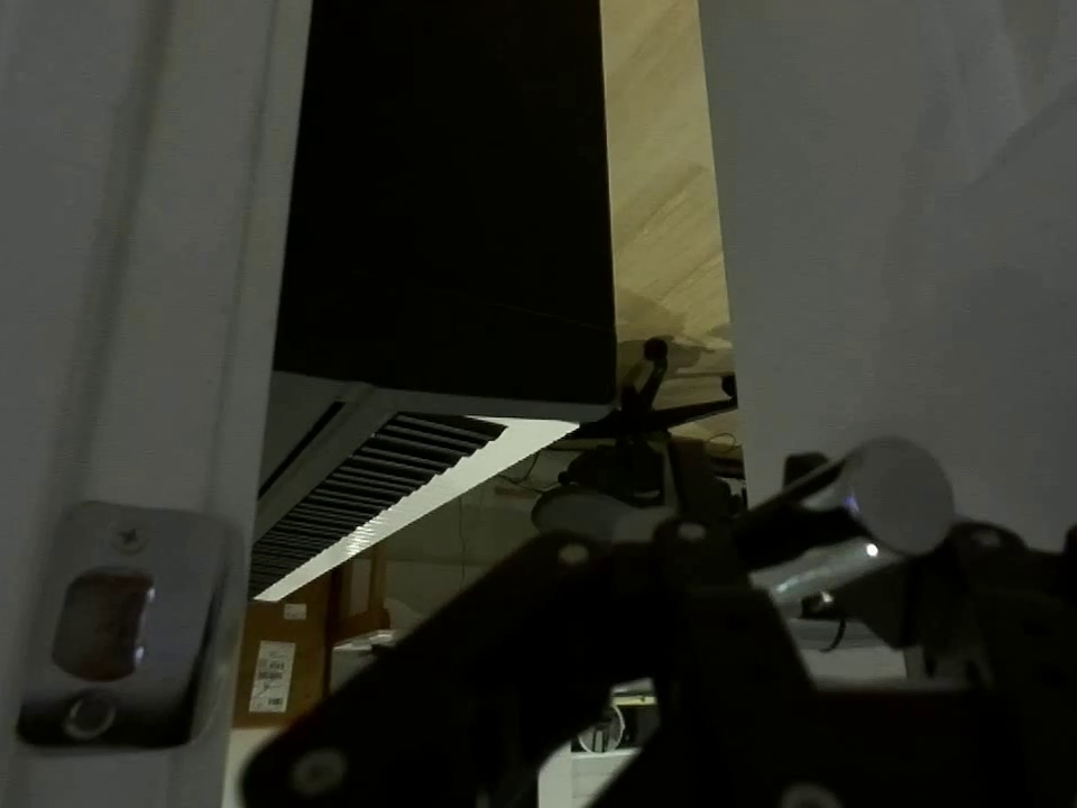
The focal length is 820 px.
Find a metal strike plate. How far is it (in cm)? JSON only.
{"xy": [128, 629], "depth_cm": 19.9}
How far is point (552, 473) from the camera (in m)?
3.181
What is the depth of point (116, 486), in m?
0.207
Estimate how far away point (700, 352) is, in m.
2.642
